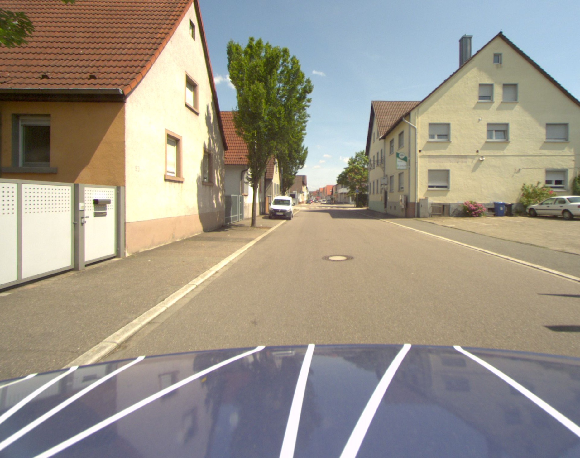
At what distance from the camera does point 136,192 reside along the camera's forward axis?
7.84 m

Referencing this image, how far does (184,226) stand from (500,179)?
72.0 feet

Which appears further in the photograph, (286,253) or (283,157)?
(283,157)

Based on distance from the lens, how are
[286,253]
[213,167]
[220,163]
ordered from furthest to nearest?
[220,163] > [213,167] > [286,253]

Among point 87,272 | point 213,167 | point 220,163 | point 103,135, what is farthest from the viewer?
point 220,163

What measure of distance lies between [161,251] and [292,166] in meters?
17.7

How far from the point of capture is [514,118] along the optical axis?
19.2 m

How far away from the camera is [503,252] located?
8230 mm

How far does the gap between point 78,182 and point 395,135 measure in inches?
948

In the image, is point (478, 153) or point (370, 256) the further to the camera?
point (478, 153)

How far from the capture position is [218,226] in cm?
1448

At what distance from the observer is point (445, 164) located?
20154 mm

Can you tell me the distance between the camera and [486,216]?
772 inches

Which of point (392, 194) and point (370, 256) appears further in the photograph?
point (392, 194)

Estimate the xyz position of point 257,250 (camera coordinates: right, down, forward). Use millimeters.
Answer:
(-1024, 667, 9612)

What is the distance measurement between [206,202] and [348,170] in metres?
41.1

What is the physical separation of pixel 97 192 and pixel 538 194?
25.2 meters

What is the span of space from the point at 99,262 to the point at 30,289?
158 cm

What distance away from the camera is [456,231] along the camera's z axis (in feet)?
43.1

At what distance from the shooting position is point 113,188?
7.28m

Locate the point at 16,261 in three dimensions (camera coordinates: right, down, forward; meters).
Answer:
(-4.41, 0.50, 5.05)

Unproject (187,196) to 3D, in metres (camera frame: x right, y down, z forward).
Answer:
(-3.74, -1.23, 10.80)

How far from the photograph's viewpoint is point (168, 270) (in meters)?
6.80
